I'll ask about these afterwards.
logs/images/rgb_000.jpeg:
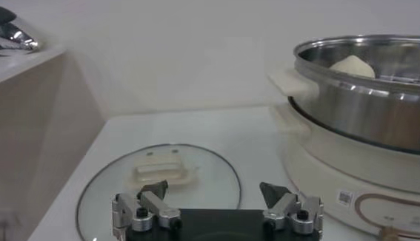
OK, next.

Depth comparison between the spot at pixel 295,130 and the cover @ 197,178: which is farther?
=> The cover @ 197,178.
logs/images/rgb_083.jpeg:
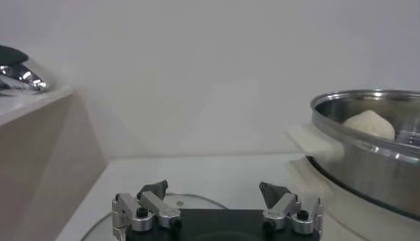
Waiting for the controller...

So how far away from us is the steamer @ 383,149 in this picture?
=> 9.5 in.
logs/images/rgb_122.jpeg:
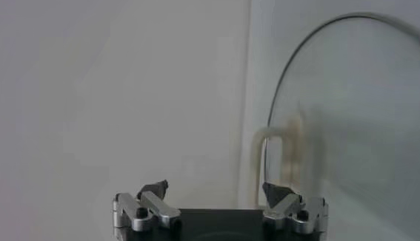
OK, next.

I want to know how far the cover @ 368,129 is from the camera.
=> 7.0 in.
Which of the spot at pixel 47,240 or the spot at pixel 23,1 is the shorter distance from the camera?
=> The spot at pixel 23,1.
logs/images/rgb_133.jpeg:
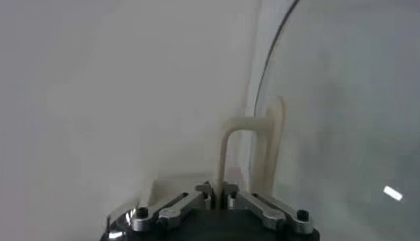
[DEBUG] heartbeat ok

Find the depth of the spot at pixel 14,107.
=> 19.6 in.
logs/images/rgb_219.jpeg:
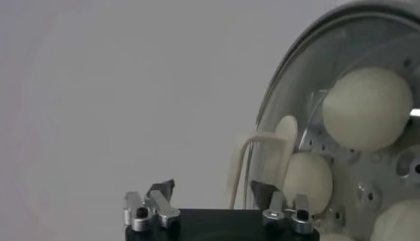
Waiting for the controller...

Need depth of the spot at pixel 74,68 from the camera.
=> 19.2 in.
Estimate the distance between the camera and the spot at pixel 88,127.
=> 19.9 in.
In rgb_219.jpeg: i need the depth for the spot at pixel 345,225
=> 9.7 in.
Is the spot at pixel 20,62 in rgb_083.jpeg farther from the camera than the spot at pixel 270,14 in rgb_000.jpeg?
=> No.
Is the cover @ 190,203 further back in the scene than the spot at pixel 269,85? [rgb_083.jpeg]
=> No.
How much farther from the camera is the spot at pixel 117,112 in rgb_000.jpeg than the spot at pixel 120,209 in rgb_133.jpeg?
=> 7.2 in.
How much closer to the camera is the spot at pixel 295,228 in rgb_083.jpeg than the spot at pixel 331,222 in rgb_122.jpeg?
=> 2.8 in.
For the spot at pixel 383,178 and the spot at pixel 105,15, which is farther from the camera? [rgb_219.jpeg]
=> The spot at pixel 105,15.
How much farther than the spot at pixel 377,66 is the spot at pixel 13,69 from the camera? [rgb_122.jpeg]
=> 13.0 in.
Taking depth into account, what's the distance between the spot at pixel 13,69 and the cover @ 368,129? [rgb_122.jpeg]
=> 24.7 in.
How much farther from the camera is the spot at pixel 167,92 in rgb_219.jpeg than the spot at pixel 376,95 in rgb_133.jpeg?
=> 14.1 in.
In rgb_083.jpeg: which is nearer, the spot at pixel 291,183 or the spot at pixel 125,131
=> The spot at pixel 291,183.
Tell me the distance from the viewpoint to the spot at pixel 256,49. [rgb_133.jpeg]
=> 17.9 in.
